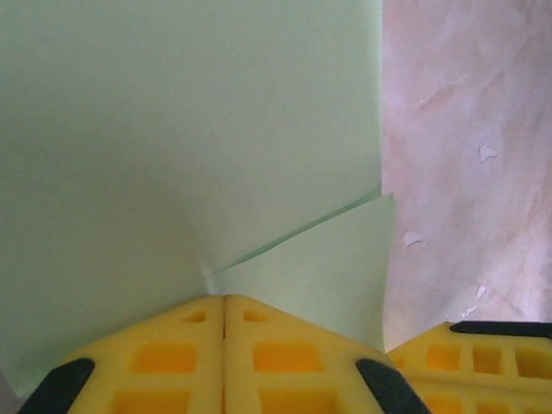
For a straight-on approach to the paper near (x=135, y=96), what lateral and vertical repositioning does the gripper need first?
Shift it 1.6 centimetres to the left and 5.1 centimetres up.
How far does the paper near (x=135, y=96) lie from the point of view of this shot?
I'd estimate 7.2 centimetres.
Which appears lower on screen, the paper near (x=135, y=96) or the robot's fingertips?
In the image, the robot's fingertips appear lower than the paper near (x=135, y=96).
